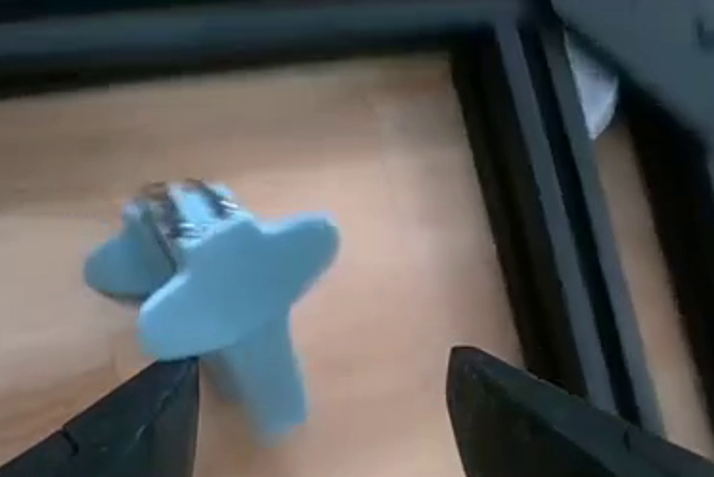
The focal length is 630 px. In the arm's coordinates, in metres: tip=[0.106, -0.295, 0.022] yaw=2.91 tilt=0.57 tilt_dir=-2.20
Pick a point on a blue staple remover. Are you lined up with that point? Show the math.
Blue staple remover: at (215, 284)
Where the gripper would land: (306, 369)
Error right in the image ≈ -0.020 m
Error up in the image ≈ 0.016 m
Image right, in the arm's axes = (cos(yaw), sin(yaw)) = (cos(2.91), sin(2.91)) = (-0.973, 0.230)
Image up, in the arm's axes = (-sin(yaw), cos(yaw)) = (-0.230, -0.973)
Move = error right * image right + error up * image up = -0.020 * (-0.973, 0.230) + 0.016 * (-0.230, -0.973) = (0.016, -0.020) m
New position = tip + move = (0.106, -0.295) + (0.016, -0.020) = (0.122, -0.315) m
Length of the move = sqrt(0.016^2 + (-0.020)^2) = 0.026 m
Lined up (within 0.02 m)? 0.026 >= 0.02, so no
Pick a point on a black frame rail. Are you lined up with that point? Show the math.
Black frame rail: at (607, 265)
Where the gripper would land: (306, 369)
Error right in the image ≈ 0.075 m
Error up in the image ≈ 0.024 m
Image right, in the arm's axes = (cos(yaw), sin(yaw)) = (cos(2.91), sin(2.91)) = (-0.973, 0.230)
Image up, in the arm's axes = (-sin(yaw), cos(yaw)) = (-0.230, -0.973)
Move = error right * image right + error up * image up = 0.075 * (-0.973, 0.230) + 0.024 * (-0.230, -0.973) = (-0.078, -0.006) m
New position = tip + move = (0.106, -0.295) + (-0.078, -0.006) = (0.028, -0.301) m
Length of the move = sqrt((-0.078)^2 + (-0.006)^2) = 0.078 m
Lined up (within 0.02 m)? 0.078 >= 0.02, so no
